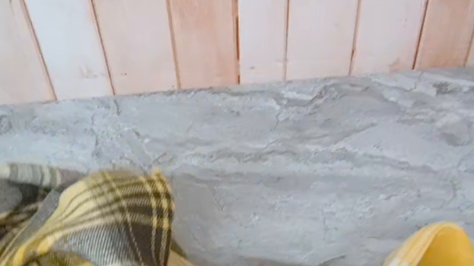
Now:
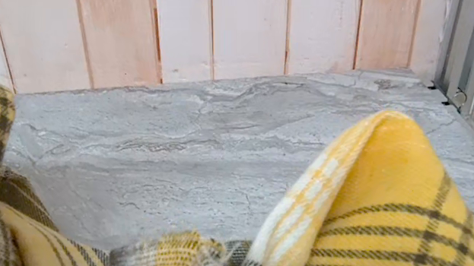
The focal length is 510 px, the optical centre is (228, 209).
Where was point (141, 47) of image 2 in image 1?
[223, 49]
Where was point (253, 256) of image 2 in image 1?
out of view
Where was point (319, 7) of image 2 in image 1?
[386, 12]
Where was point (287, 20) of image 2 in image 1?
[355, 24]
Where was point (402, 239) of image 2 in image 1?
out of view
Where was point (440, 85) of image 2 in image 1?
out of view
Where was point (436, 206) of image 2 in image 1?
out of view
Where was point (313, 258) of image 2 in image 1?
out of view
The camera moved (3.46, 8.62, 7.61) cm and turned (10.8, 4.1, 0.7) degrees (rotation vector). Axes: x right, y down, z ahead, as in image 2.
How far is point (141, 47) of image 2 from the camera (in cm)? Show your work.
In image 1: (223, 49)
Lens distortion: small, but non-square pixels can throw off triangulation
Depth by eye ~ 46.6 cm
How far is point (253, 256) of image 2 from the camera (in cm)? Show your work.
In image 1: out of view, so can't triangulate
Depth by eye ~ 16.2 cm
